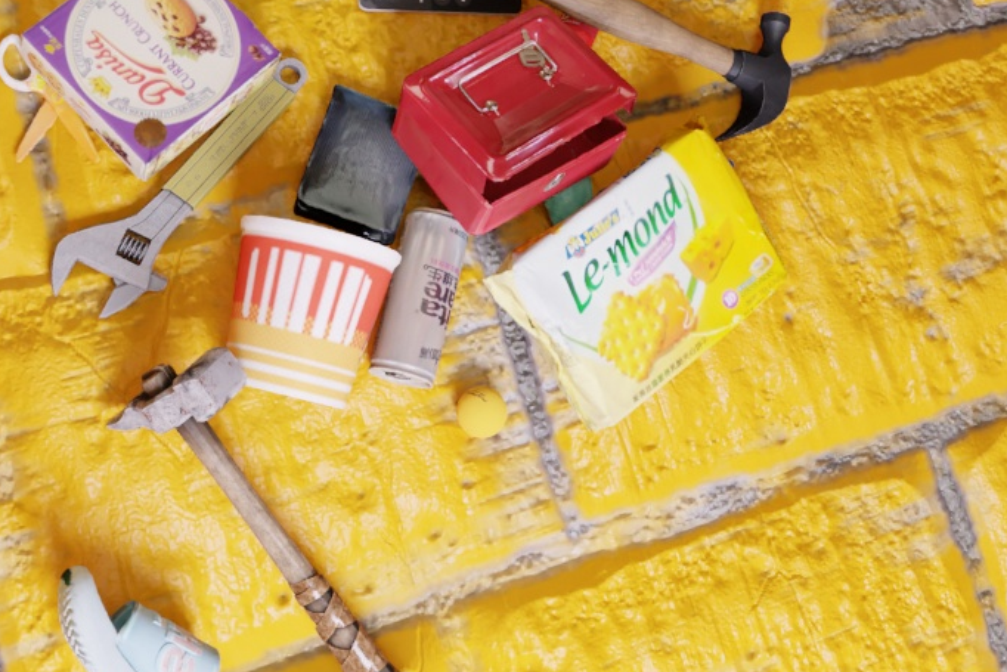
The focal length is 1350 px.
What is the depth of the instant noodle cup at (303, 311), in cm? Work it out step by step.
Edges: (325, 227), (282, 395)
Physical size ≈ 13.1 cm
Apparent size = √((325 − 282)² + (395 − 227)²) = 173 px
Depth = focal length × physical size ÷ apparent size = 1350 × 13.1 ÷ 173 = 102.2 cm
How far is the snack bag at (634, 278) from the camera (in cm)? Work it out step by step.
Edges: (544, 349), (748, 195)
Physical size ≈ 20.8 cm
Apparent size = √((748 − 544)² + (349 − 195)²) = 256 px
Depth = focal length × physical size ÷ apparent size = 1350 × 20.8 ÷ 256 = 109.7 cm
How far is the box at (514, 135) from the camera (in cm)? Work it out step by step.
Edges: (421, 176), (613, 68)
Physical size ≈ 17.6 cm
Apparent size = √((613 − 421)² + (176 − 68)²) = 220 px
Depth = focal length × physical size ÷ apparent size = 1350 × 17.6 ÷ 220 = 108.0 cm
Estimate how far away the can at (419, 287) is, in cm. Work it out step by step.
Edges: (443, 211), (399, 384)
Physical size ≈ 14.2 cm
Apparent size = √((443 − 399)² + (384 − 211)²) = 179 px
Depth = focal length × physical size ÷ apparent size = 1350 × 14.2 ÷ 179 = 107.1 cm
